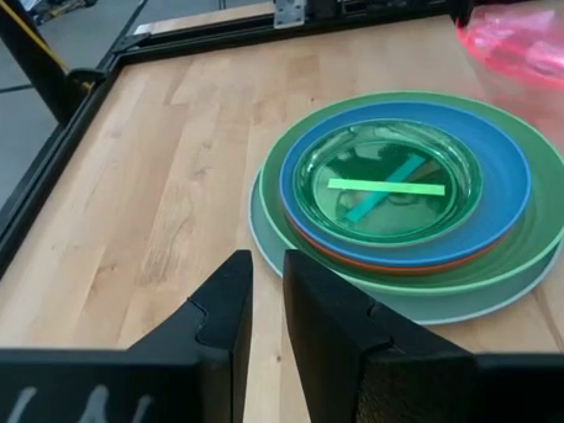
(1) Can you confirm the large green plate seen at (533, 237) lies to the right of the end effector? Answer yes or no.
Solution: yes
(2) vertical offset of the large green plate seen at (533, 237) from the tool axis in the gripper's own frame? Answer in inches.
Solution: 2.6 down
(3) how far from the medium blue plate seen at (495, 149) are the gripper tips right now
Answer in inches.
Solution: 12.6
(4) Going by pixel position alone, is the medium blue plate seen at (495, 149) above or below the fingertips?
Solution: above
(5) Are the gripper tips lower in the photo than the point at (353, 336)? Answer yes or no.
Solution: no
